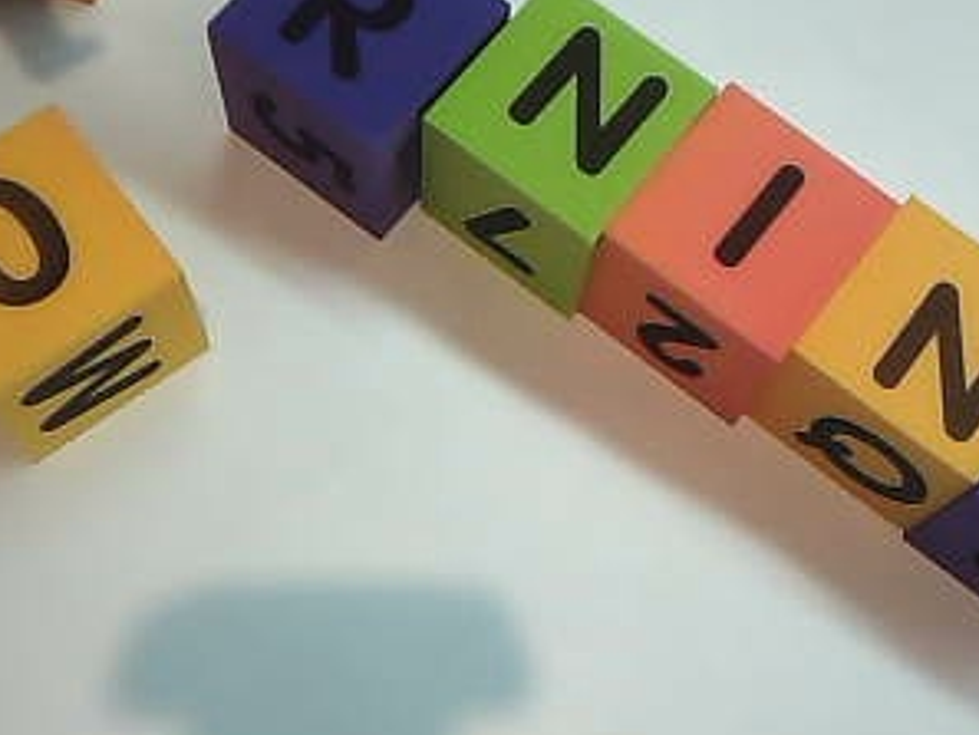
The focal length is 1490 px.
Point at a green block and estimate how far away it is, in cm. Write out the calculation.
Pixel: (575, 103)
Edges: (461, 75), (629, 192)
Size in the image = sqrt((629 - 461)**2 + (192 - 75)**2) = 205 px
Actual size ~ 4.5 cm
Distance = focal length * actual size / size in the image = 1490 * 4.5 / 205 = 32.7 cm
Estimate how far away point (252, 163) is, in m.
0.39
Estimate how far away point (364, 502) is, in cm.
36.4
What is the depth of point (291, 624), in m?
0.35
